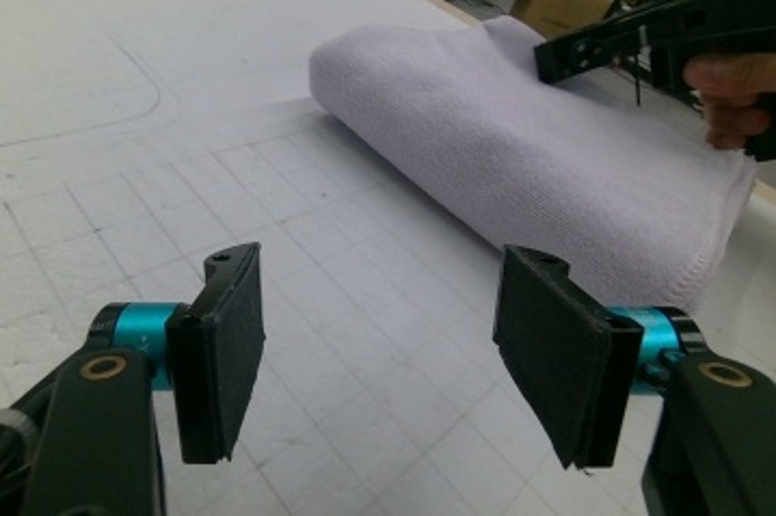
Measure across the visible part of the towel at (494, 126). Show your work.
Actual size ≈ 18.5 cm
Edge pixels: (339, 37), (721, 257)
Size in the image = sqrt((721 - 339)^2 + (257 - 37)^2) = 441 px
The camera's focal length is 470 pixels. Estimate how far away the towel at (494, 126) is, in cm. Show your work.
Distance = focal length * actual size / size in the image = 470 * 18.5 / 441 = 19.7 cm
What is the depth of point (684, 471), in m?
0.065
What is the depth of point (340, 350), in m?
0.148
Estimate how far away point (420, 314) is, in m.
0.168
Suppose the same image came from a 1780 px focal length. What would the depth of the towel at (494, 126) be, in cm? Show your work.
Distance = focal length * actual size / size in the image = 1780 * 18.5 / 441 = 74.7 cm
